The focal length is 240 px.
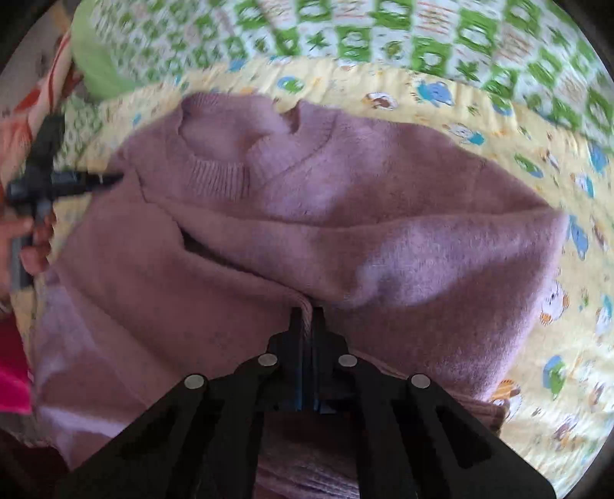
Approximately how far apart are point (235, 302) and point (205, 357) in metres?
0.04

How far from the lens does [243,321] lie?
131 mm

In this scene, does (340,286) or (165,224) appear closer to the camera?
(340,286)

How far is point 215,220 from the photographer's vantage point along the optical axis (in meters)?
0.15

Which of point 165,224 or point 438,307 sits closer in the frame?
point 438,307

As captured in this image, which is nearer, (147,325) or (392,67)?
(147,325)

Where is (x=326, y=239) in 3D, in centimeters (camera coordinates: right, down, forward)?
(1.1, -0.7, 12.0)

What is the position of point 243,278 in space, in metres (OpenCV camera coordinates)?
(-0.036, 0.014, 0.134)

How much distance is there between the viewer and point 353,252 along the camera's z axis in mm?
110

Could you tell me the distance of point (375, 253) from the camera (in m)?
0.10

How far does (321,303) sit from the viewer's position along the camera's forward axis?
11.7 centimetres

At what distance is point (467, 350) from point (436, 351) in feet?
0.05

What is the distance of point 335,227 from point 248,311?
2.68 inches

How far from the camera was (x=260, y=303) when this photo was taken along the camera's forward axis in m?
0.13

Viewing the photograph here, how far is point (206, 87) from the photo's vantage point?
0.721 ft

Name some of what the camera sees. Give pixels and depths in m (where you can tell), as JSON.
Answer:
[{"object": "green-and-white checked quilt", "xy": [383, 30]}, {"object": "green pillow", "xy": [96, 65]}, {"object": "small mauve knit sweater", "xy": [345, 200], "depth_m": 0.126}, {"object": "orange patterned cloth", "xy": [38, 96]}, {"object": "blanket", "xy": [556, 345]}]

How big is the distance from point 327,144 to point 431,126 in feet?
0.28

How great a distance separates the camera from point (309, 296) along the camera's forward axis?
4.70 inches
